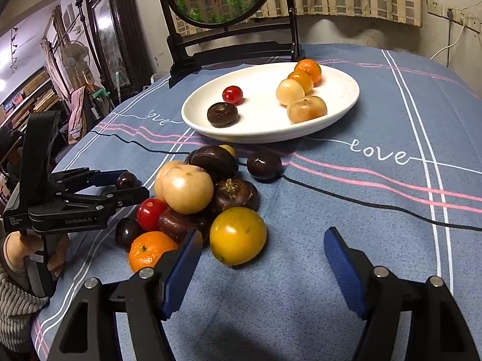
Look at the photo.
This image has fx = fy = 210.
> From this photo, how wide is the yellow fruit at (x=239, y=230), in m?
roughly 0.038 m
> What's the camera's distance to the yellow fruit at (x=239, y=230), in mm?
Close to 126 mm.
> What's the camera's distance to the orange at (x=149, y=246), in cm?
Looks like 12.5 cm.
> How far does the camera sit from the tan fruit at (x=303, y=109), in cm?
That's 20.4 cm.
